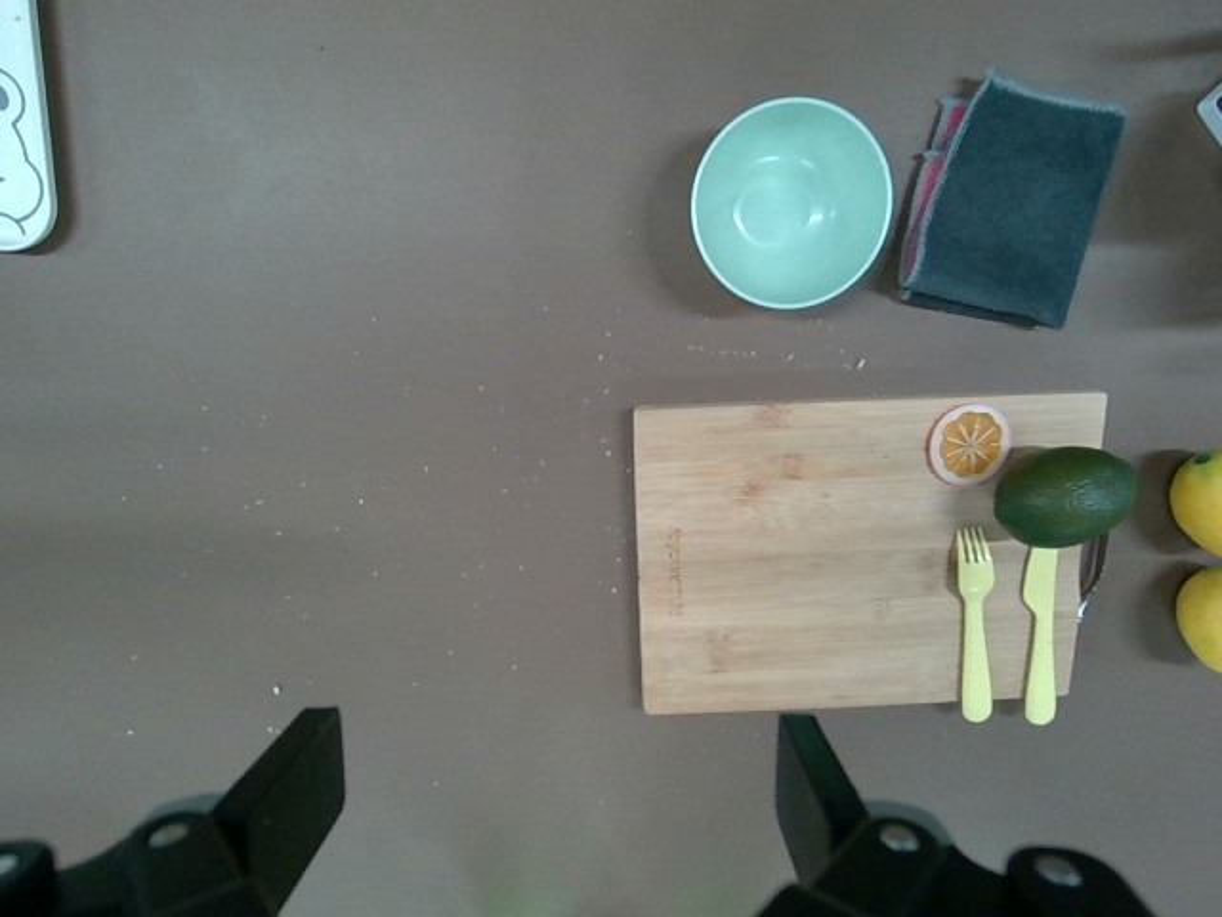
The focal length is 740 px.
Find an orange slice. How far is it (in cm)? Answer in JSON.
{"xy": [969, 438], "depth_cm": 50.9}
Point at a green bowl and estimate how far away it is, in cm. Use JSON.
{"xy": [791, 191], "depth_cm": 47.5}
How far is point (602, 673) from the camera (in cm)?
57.4
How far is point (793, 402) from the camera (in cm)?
51.0
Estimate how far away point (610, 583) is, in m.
0.554
